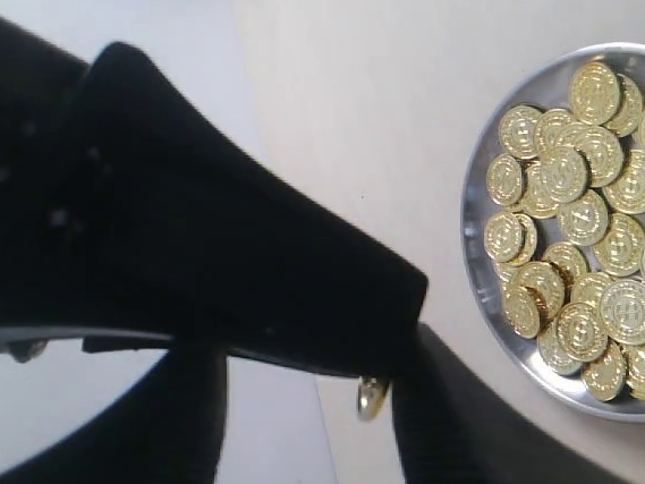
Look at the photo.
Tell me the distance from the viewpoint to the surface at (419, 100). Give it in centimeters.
Estimated at 46.9 cm.
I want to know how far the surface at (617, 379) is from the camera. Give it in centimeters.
30.8 cm, roughly.
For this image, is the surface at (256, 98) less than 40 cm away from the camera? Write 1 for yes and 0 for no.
0
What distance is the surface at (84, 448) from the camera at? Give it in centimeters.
I'd estimate 7.0 cm.
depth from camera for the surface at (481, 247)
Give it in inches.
Around 15.7 in.
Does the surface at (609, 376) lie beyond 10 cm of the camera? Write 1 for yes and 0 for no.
1
